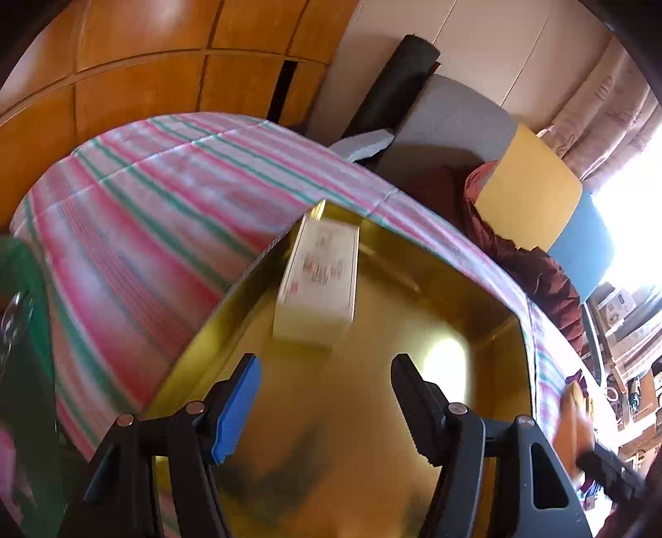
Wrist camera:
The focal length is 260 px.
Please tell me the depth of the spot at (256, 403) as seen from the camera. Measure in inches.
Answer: 6.3 in
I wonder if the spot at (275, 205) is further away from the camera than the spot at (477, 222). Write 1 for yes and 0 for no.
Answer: 0
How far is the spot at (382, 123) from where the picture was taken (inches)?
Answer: 32.9 in
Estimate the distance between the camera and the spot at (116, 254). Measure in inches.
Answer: 7.2 in
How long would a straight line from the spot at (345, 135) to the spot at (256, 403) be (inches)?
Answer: 44.4 in
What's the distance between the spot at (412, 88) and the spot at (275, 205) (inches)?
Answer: 35.2 in
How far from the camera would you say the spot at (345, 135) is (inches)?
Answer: 38.5 in
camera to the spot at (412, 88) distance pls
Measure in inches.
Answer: 28.3 in
